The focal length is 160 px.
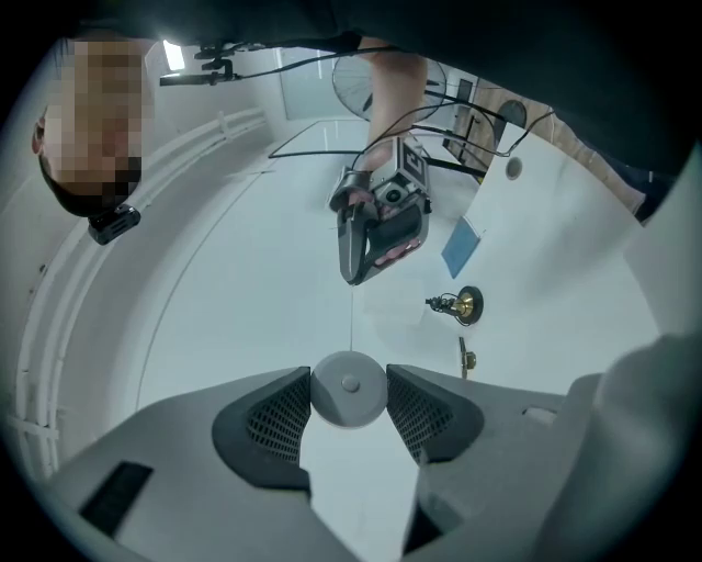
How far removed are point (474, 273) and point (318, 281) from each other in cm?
59.6

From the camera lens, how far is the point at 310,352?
0.531 metres

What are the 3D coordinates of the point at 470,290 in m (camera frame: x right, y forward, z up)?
(0.404, 0.496, -0.032)

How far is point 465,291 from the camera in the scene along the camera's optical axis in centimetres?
51.7

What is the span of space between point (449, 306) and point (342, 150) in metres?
0.889

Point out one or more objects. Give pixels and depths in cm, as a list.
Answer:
- tape measure (349, 388): 9.5 cm

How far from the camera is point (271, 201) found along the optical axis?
103.2cm

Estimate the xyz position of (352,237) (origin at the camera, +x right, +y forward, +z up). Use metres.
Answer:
(0.001, 0.205, 0.055)

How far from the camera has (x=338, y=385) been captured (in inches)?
3.76

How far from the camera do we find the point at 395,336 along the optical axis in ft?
1.835

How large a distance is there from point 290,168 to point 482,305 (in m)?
1.755

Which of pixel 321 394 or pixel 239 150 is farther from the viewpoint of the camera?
pixel 239 150

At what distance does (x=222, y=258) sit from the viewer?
764 millimetres

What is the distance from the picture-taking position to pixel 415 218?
0.190 metres

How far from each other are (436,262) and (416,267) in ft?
0.351

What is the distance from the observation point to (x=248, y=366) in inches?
19.60

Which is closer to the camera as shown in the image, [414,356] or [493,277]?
[493,277]

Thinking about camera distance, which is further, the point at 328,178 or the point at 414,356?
the point at 328,178
